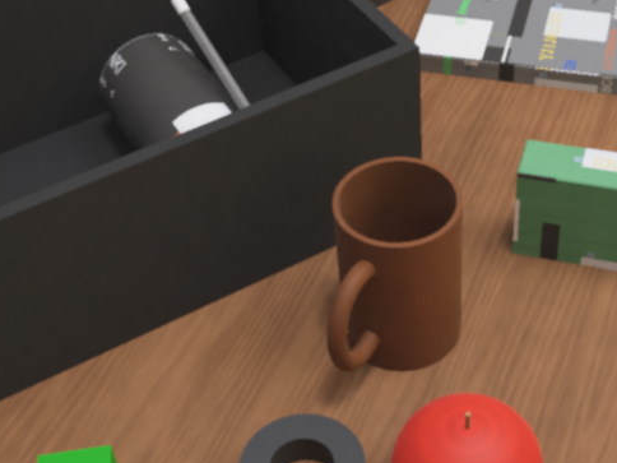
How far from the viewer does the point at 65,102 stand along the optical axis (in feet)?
2.691

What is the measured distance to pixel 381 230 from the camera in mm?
680

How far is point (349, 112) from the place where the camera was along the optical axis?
0.678 metres

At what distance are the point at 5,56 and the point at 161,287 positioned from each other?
0.644 feet

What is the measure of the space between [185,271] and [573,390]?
0.722 ft

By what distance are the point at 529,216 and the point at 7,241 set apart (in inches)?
11.24

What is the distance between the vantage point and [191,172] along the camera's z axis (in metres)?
0.647

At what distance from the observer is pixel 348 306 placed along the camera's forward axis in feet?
1.981

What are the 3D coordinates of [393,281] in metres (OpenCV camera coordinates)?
(0.042, 0.025, 0.619)

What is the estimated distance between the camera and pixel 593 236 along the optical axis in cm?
69.4

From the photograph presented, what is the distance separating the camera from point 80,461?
1.977ft

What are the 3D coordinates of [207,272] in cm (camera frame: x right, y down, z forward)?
(-5.7, 2.3, 69.8)

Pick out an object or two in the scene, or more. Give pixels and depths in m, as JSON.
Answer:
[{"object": "pencil", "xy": [209, 51], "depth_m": 0.747}, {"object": "book", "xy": [560, 26], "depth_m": 0.851}]

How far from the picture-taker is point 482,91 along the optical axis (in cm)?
83.2
